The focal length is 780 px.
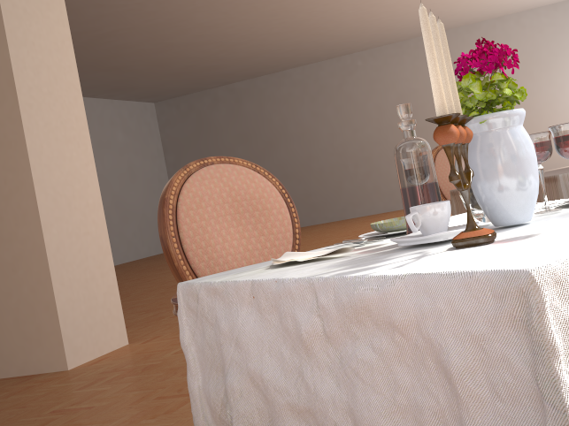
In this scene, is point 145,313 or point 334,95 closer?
point 145,313

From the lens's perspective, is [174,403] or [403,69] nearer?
[174,403]

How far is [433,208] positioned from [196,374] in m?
0.51

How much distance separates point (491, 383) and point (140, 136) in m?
20.1

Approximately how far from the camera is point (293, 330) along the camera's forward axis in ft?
3.58

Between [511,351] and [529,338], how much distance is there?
0.03 m

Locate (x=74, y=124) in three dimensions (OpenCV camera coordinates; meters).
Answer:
(-1.42, -0.60, 5.38)

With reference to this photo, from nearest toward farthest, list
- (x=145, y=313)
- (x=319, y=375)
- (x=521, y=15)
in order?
(x=319, y=375)
(x=145, y=313)
(x=521, y=15)

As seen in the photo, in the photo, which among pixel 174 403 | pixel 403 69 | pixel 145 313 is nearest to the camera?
pixel 174 403

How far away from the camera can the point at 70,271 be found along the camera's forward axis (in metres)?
5.09

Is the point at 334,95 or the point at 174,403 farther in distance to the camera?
the point at 334,95

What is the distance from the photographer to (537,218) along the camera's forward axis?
4.14 feet

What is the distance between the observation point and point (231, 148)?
2057 cm

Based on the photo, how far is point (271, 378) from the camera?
1.15 m

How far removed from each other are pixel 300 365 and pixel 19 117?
13.9ft

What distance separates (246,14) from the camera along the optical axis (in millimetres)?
13295

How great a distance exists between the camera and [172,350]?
4904mm

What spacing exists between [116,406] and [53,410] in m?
0.38

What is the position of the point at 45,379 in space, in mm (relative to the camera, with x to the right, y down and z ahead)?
(-1409, 984, 4761)

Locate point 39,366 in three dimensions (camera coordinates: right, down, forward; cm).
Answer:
(-152, 95, 501)

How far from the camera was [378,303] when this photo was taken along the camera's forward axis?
92cm

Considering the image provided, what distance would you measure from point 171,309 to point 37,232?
2384mm

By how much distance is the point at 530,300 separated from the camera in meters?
0.74
